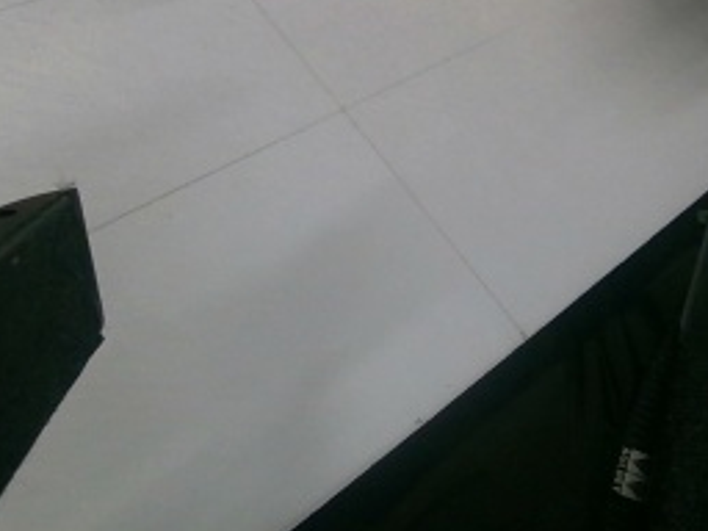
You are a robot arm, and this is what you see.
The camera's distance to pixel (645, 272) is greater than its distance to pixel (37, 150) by 0.050 m.
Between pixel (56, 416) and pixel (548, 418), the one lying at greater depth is pixel (548, 418).
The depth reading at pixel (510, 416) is 0.202 m.
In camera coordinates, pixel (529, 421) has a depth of 0.205 m.
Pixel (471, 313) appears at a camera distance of 0.205 m.
